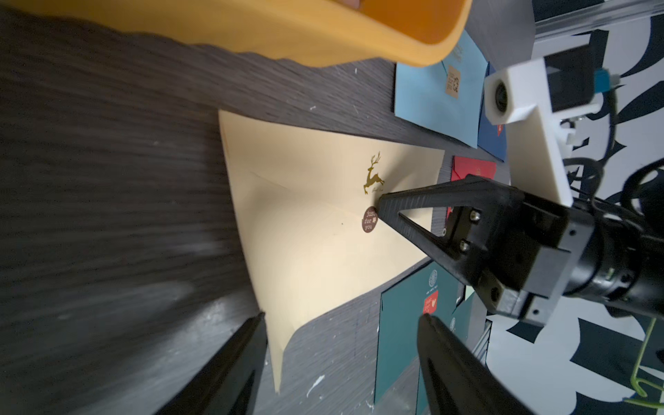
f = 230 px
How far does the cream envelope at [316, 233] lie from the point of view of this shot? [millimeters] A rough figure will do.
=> 136 millimetres
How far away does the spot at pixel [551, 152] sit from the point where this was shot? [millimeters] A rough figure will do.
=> 131 millimetres
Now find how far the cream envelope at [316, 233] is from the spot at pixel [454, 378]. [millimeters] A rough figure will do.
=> 88 millimetres
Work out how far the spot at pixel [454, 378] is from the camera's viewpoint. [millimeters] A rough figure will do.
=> 70 millimetres
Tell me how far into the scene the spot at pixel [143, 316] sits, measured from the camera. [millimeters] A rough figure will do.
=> 84 millimetres
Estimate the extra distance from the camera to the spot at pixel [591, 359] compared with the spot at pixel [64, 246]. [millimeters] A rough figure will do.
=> 455 millimetres
